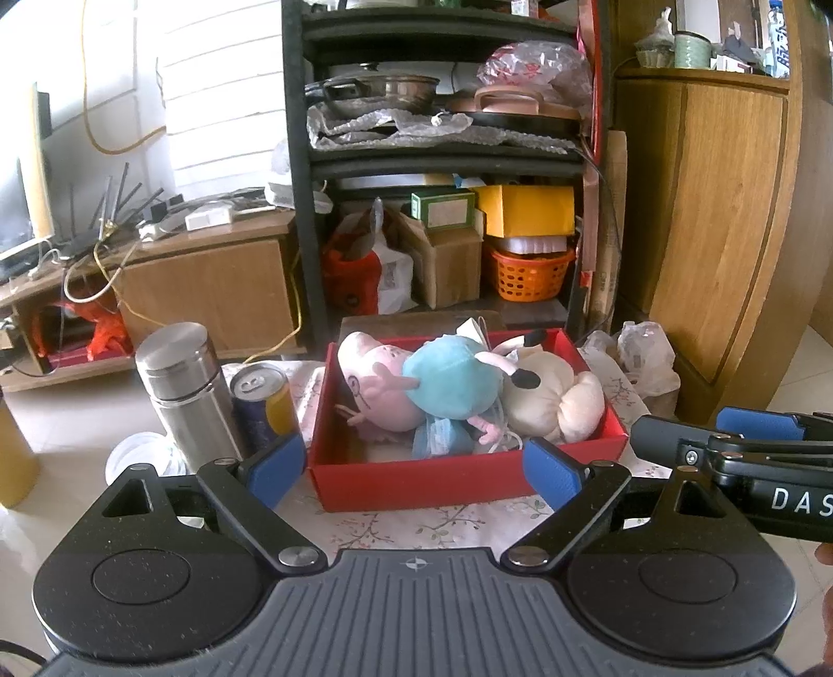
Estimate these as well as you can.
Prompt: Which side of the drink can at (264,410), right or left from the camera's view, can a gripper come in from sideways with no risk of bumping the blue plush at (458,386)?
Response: left

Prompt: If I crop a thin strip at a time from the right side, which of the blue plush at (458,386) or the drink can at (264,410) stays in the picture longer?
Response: the drink can

